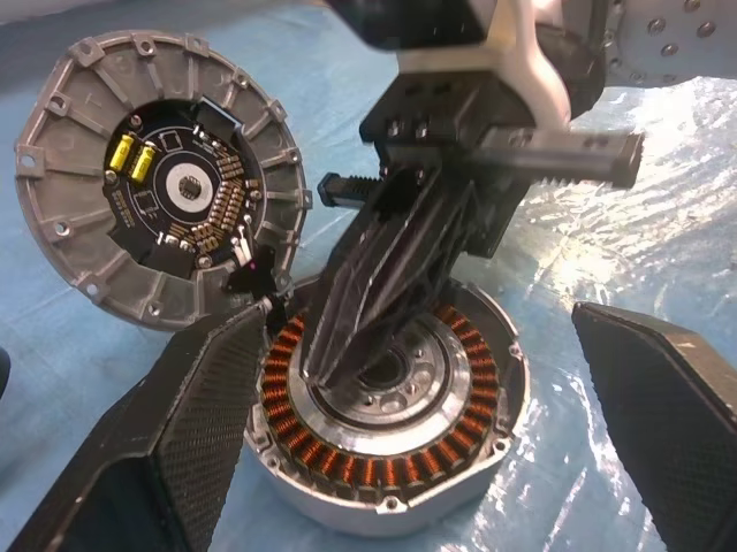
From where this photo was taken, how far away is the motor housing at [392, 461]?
Around 0.132m.
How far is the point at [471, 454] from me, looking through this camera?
Around 0.132m.
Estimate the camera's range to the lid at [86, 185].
Around 0.129m.
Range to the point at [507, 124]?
Around 0.136m.
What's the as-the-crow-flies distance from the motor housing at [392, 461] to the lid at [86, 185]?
Around 0.120m.
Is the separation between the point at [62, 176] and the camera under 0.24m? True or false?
True.
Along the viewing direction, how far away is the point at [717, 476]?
Around 0.061m.
